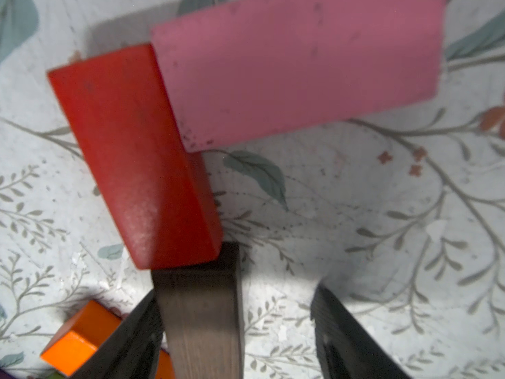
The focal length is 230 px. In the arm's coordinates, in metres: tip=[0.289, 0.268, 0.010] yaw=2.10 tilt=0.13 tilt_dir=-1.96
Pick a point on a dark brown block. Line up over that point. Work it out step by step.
Dark brown block: pixel (205, 320)
Going straight down, the gripper lands at: (244, 301)
Error right in the picture ~ -0.013 m
Error up in the picture ~ 0.005 m, ignoring height (the point only appears below the landing spot because of the viewpoint)
Picture right, in the arm's axes = (cos(yaw), sin(yaw)) = (cos(2.10), sin(2.10)) = (-0.505, 0.863)
Picture up, in the arm's axes = (-sin(yaw), cos(yaw)) = (-0.863, -0.505)
Move = error right * picture right + error up * picture up = -0.013 * (-0.505, 0.863) + 0.005 * (-0.863, -0.505) = (0.002, -0.014) m
Goal = tip + move = (0.289, 0.268) + (0.002, -0.014) = (0.291, 0.254) m
Distance to move = sqrt(0.002**2 + (-0.014)**2) = 0.014 m
Lined up to begin with (within 0.02 m)? 0.014 < 0.02, so yes
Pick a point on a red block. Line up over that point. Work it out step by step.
Red block: pixel (137, 157)
Going straight down, the gripper lands at: (244, 301)
Error right in the picture ~ -0.029 m
Error up in the picture ~ 0.062 m
Picture right, in the arm's axes = (cos(yaw), sin(yaw)) = (cos(2.10), sin(2.10)) = (-0.505, 0.863)
Picture up, in the arm's axes = (-sin(yaw), cos(yaw)) = (-0.863, -0.505)
Move = error right * picture right + error up * picture up = -0.029 * (-0.505, 0.863) + 0.062 * (-0.863, -0.505) = (-0.039, -0.056) m
Goal = tip + move = (0.289, 0.268) + (-0.039, -0.056) = (0.250, 0.212) m
Distance to move = sqrt((-0.039)**2 + (-0.056)**2) = 0.068 m
Lined up to begin with (within 0.02 m)? 0.068 >= 0.02, so no
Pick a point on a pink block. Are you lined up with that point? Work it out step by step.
Pink block: pixel (300, 61)
Going straight down, the gripper lands at: (244, 301)
Error right in the picture ~ 0.012 m
Error up in the picture ~ 0.084 m
Picture right, in the arm's axes = (cos(yaw), sin(yaw)) = (cos(2.10), sin(2.10)) = (-0.505, 0.863)
Picture up, in the arm's axes = (-sin(yaw), cos(yaw)) = (-0.863, -0.505)
Move = error right * picture right + error up * picture up = 0.012 * (-0.505, 0.863) + 0.084 * (-0.863, -0.505) = (-0.079, -0.032) m
Goal = tip + move = (0.289, 0.268) + (-0.079, -0.032) = (0.210, 0.236) m
Distance to move = sqrt((-0.079)**2 + (-0.032)**2) = 0.085 m
Lined up (within 0.02 m)? 0.085 >= 0.02, so no
